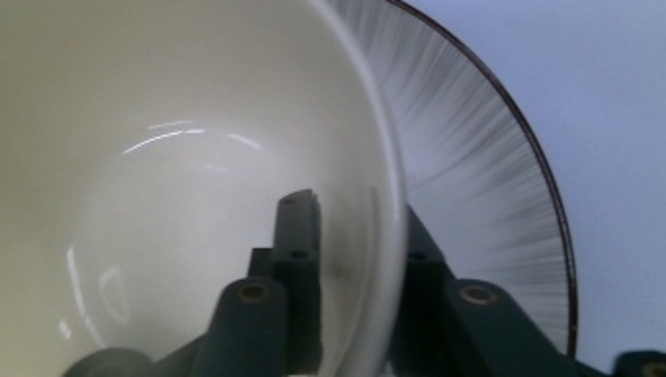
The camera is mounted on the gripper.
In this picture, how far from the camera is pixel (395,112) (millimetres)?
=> 136 mm
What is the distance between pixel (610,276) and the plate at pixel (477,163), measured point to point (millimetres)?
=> 52 mm
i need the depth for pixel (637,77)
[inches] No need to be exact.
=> 5 in
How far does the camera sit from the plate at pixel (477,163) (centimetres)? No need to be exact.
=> 12 cm
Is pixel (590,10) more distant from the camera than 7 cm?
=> yes
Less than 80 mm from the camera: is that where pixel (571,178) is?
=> no
